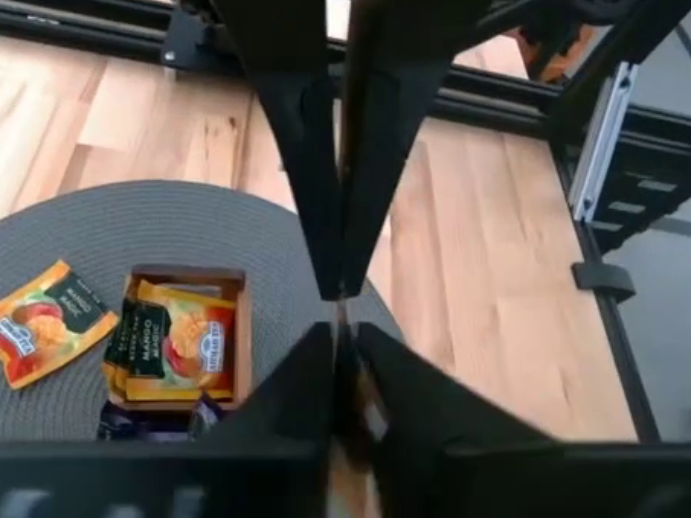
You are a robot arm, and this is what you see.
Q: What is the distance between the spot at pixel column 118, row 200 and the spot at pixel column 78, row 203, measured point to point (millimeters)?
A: 29 mm
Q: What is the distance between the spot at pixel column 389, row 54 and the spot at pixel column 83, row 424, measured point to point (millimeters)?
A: 295 mm
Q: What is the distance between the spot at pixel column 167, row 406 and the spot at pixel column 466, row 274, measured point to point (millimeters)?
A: 275 mm
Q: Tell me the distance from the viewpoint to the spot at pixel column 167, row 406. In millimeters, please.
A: 265 mm
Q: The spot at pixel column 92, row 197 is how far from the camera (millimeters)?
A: 371 mm
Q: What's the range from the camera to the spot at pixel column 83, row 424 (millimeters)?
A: 290 mm
